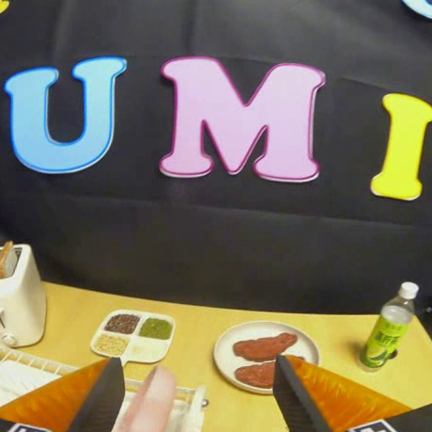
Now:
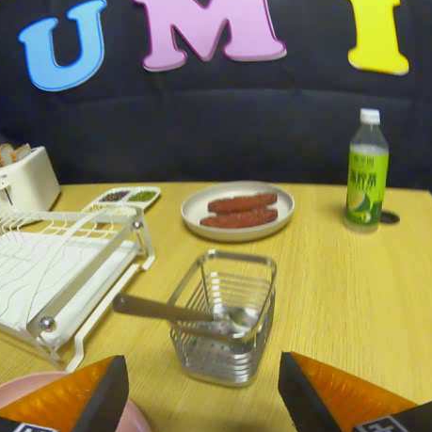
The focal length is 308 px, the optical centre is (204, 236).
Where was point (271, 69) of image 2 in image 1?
[296, 191]
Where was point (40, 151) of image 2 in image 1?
[26, 251]
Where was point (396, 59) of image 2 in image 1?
[412, 185]
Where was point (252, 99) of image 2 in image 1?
[271, 222]
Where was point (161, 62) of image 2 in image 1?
[182, 167]
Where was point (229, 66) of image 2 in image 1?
[254, 182]
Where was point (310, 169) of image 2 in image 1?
[312, 297]
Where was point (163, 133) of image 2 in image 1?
[168, 245]
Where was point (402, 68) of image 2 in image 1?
[414, 193]
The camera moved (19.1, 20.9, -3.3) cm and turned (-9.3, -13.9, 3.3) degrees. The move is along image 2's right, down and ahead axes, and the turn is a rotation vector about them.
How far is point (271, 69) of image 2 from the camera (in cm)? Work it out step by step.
Match in image 1: (296, 191)
Lens distortion: too large to triangulate
Depth by eye ≈ 58.8 cm
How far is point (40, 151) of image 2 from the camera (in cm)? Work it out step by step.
Match in image 1: (26, 251)
Lens distortion: too large to triangulate
Depth by eye ≈ 67.5 cm
